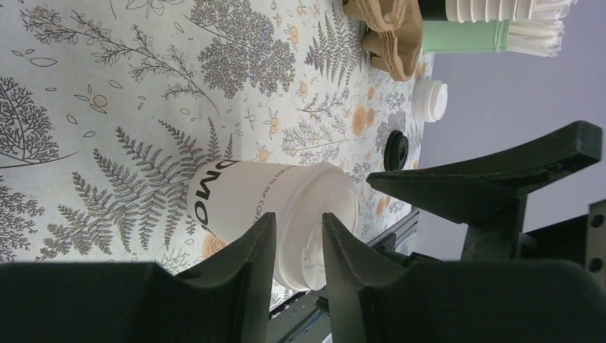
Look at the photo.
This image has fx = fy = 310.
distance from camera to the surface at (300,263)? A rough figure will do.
7 in
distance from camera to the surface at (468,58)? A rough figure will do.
30 in
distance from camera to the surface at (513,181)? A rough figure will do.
6 in
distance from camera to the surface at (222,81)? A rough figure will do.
10 in
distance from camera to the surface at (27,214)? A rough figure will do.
7 in
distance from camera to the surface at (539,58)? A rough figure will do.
27 in
